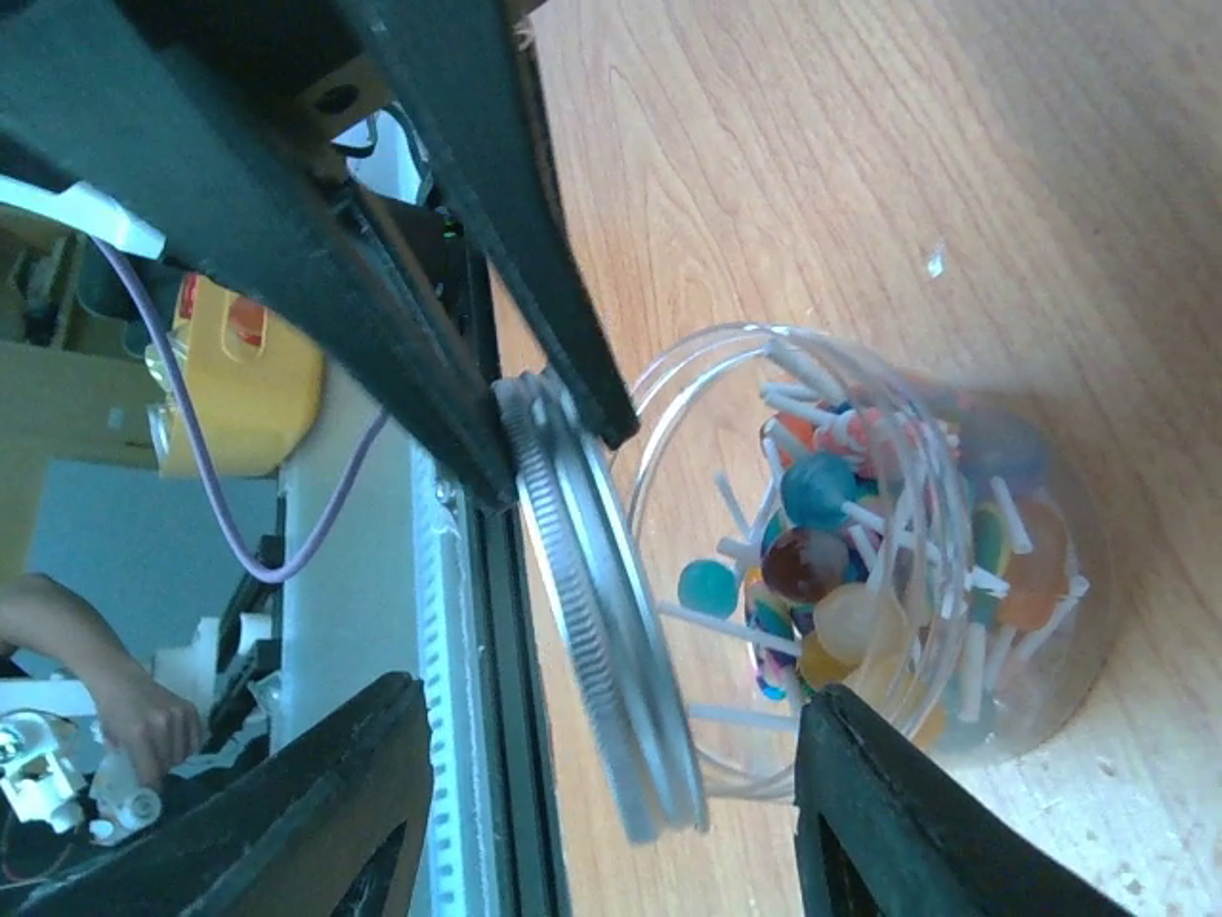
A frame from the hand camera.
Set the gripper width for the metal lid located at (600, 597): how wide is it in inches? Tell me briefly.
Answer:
Close to 0.5 inches.
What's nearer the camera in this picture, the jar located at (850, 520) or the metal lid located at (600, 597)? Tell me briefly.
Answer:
Closer: the metal lid
